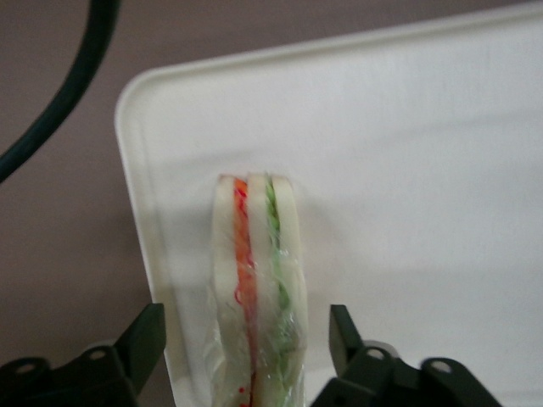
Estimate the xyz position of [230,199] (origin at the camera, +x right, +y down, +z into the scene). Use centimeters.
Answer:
(-2.3, -0.4, 17.8)

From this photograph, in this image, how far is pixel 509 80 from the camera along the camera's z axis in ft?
0.639

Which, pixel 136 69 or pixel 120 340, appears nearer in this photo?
pixel 120 340

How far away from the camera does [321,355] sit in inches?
9.41

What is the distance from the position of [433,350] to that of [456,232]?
8.6cm

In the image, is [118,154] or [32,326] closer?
[118,154]

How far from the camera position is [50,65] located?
219mm

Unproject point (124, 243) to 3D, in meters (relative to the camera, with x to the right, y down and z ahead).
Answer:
(-0.109, 0.026, 0.238)

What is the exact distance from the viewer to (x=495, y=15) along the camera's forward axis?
189mm

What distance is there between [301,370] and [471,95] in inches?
7.45

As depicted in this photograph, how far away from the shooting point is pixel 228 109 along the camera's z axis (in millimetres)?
212

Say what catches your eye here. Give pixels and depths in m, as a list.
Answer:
- sandwich (254, 255): 0.171 m
- tray (406, 170): 0.209 m

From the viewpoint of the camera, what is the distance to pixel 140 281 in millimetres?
243

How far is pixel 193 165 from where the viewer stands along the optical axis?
221 millimetres

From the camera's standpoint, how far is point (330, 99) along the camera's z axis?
206mm

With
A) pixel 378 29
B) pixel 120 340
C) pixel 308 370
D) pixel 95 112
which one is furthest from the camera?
pixel 308 370

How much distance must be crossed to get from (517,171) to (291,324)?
0.169 m

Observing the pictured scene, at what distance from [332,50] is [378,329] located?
189 millimetres
